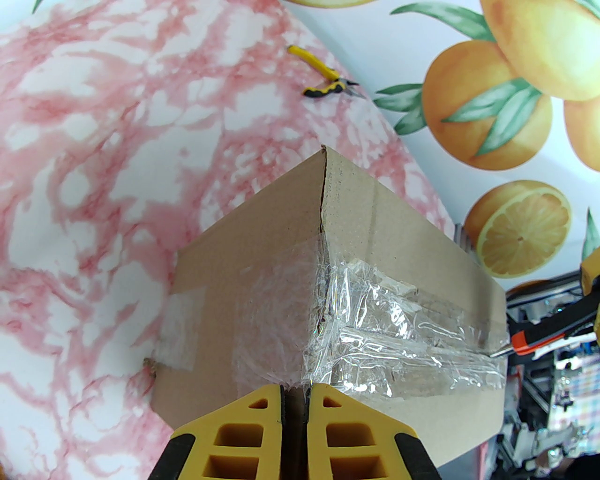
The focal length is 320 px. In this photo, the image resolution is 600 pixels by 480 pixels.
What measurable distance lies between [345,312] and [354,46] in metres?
0.569

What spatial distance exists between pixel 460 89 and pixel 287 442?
599 mm

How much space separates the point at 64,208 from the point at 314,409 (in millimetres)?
213

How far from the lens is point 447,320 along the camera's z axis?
0.155m

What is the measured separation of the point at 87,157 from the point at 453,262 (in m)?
0.268

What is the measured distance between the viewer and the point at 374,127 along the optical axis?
49.6 cm

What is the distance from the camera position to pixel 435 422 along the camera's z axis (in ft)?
0.450

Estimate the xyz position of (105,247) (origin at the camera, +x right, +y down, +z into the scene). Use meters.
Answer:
(-0.135, 0.004, 0.197)

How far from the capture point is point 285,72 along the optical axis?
0.385 meters

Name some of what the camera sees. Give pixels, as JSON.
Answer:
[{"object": "orange-and-black cutter", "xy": [538, 339]}]

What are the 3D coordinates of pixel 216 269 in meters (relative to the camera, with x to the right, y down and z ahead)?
(-0.038, 0.014, 0.155)

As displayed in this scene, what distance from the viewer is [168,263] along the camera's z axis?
227mm

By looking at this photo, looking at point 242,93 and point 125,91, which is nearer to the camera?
point 125,91

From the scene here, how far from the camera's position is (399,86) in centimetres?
52.2

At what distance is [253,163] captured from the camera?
1.007ft

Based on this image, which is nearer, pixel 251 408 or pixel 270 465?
pixel 270 465

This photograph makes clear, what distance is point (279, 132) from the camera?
34.2 centimetres

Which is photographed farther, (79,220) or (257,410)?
(79,220)
